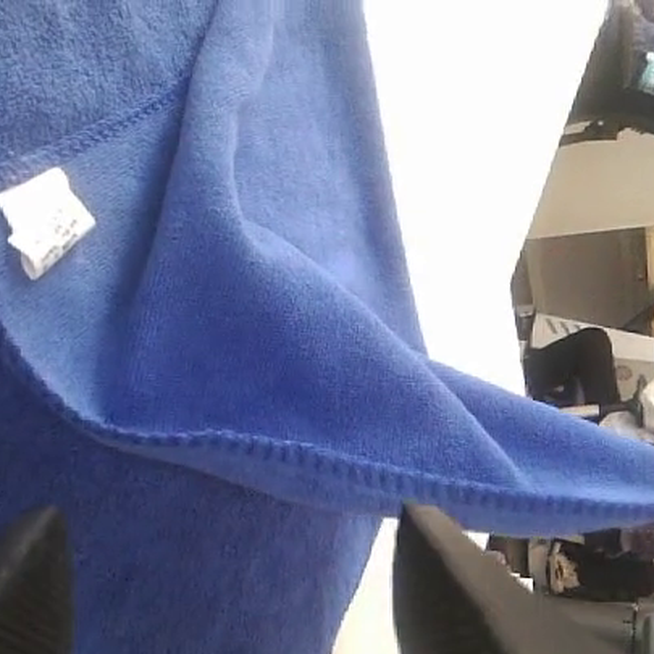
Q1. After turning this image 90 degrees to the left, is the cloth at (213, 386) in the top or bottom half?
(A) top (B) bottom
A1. B

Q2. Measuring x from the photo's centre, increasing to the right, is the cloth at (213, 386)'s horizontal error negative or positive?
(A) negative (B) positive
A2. A

